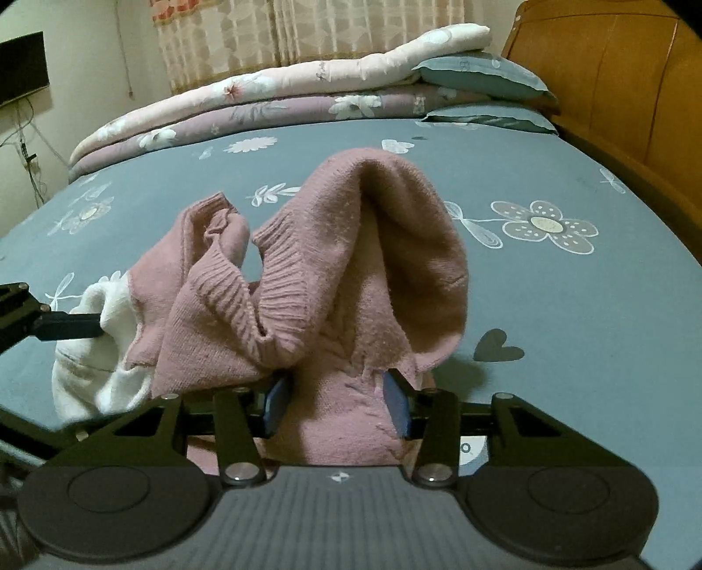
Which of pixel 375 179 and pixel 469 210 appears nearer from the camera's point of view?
pixel 375 179

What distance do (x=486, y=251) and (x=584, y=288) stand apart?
0.116 m

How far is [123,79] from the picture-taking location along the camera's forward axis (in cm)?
167.5

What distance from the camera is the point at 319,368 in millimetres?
140

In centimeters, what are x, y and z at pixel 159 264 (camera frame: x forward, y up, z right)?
(16.2, 2.1, -10.2)

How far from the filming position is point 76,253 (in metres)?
0.452

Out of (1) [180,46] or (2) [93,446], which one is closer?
(2) [93,446]

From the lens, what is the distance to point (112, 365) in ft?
0.515

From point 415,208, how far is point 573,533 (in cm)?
13.9

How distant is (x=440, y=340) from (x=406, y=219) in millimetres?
68

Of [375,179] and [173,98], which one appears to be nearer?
[375,179]

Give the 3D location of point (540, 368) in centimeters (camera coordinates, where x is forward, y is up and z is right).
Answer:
(21.5, -5.0, 15.1)

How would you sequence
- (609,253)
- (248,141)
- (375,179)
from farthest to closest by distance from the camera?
(248,141)
(609,253)
(375,179)

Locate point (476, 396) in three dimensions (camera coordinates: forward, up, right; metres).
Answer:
(0.206, -0.065, 0.092)

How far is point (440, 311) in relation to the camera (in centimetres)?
17.1

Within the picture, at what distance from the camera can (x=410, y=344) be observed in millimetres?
171

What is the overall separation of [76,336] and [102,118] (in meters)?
2.514

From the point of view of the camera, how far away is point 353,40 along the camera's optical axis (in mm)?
1710

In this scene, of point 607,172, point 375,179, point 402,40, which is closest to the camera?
point 375,179

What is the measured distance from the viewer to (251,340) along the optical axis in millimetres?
119

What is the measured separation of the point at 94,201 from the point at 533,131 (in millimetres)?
1259

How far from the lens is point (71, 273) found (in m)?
0.402

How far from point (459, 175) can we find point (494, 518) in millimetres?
537
